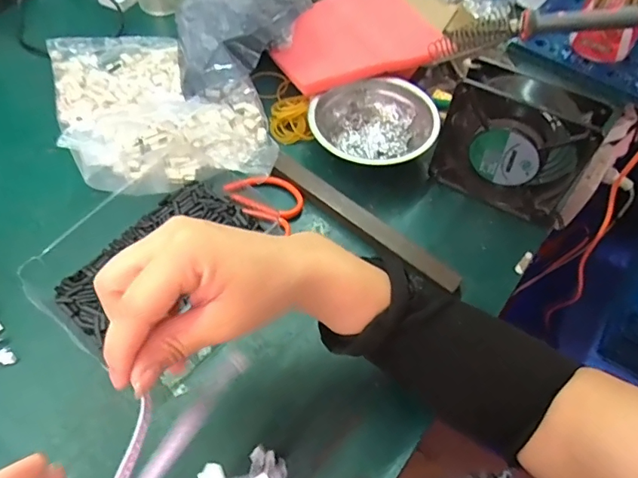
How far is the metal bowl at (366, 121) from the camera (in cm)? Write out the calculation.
Edge pixels: (307, 121), (440, 121)
Actual size ≈ 13.7 cm
Size in pixels = 440 − 307 = 133 px
Focal length ≈ 490 px
Depth = focal length × actual size ÷ size in pixels = 490 × 13.7 ÷ 133 = 50.5 cm
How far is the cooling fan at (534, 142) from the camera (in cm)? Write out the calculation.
Edge pixels: (453, 90), (597, 150)
Actual size ≈ 14.1 cm
Size in pixels = √((597 − 453)² + (150 − 90)²) = 156 px
Depth = focal length × actual size ÷ size in pixels = 490 × 14.1 ÷ 156 = 44.3 cm
